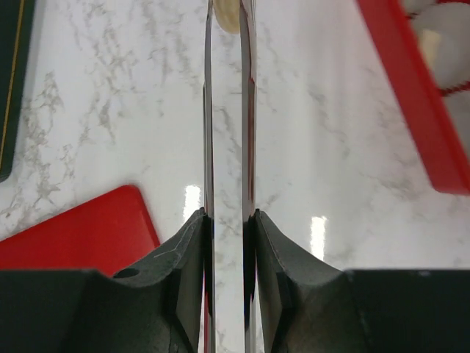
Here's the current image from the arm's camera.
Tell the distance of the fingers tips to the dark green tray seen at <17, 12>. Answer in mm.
The dark green tray is 408 mm away.
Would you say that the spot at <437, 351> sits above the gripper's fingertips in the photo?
No.
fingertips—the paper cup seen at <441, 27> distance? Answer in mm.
263 mm.
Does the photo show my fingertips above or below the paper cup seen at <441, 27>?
The fingertips appear below the paper cup seen at <441, 27> in the photo.
